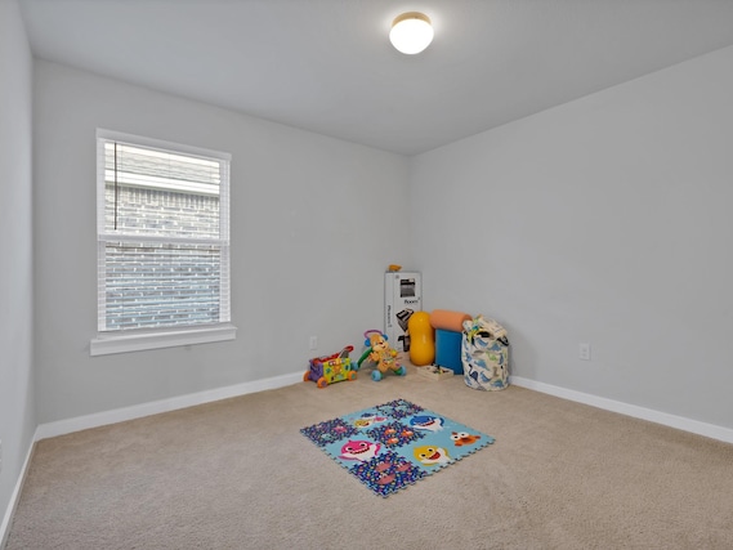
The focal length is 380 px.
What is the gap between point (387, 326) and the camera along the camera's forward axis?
4446 millimetres

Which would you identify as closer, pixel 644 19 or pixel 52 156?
pixel 644 19

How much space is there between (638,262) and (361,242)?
259 cm

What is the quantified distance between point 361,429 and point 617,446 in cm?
164

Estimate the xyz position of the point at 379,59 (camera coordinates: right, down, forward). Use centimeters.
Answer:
(9, -142, 249)

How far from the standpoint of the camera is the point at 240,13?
2071mm

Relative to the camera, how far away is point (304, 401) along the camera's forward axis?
3.22 m

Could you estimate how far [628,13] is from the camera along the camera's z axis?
1999 mm

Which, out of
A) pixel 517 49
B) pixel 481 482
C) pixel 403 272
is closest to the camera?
pixel 481 482

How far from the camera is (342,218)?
4.07m

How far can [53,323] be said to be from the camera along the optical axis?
8.69ft

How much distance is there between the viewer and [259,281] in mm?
3512

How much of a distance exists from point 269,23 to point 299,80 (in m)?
0.63

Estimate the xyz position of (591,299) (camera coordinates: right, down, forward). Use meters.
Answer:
(1.84, 0.20, 2.99)

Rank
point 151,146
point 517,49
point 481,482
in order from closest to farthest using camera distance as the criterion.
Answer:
point 481,482 → point 517,49 → point 151,146

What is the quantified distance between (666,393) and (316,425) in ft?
8.20

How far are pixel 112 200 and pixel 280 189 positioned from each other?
1.32m

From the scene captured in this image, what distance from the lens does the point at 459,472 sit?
206cm

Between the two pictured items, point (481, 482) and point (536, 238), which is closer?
point (481, 482)

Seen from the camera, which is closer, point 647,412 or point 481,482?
point 481,482

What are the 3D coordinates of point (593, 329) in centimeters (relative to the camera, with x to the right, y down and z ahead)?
(184, 44, 298)

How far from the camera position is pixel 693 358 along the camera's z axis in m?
2.46

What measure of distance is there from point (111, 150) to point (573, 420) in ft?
12.9
